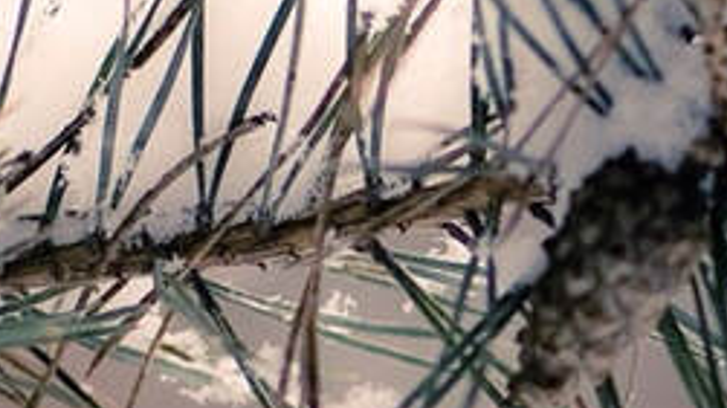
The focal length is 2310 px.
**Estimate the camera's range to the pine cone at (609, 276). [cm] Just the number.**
33.1

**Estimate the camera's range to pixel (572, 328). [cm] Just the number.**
33.5

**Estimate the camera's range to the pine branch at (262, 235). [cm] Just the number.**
39.2

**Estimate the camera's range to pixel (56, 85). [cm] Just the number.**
41.6

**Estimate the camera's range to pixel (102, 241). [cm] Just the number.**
39.6

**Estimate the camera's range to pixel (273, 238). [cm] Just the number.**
39.1

